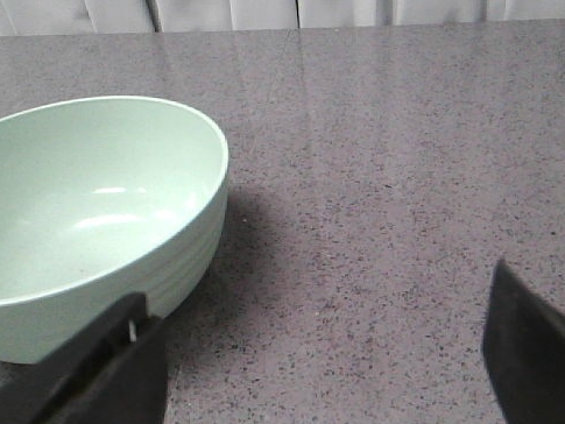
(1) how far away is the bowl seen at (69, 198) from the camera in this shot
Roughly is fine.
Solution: 0.43 meters
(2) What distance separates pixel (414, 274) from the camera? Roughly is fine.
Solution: 0.38 meters
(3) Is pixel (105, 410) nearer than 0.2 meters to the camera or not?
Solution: yes
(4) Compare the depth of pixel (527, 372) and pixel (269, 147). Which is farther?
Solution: pixel (269, 147)
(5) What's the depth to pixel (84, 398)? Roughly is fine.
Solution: 0.09 meters
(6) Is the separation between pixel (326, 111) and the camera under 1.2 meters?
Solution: yes
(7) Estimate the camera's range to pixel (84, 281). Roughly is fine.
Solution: 0.26 meters
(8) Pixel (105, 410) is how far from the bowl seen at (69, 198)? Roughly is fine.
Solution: 0.36 meters
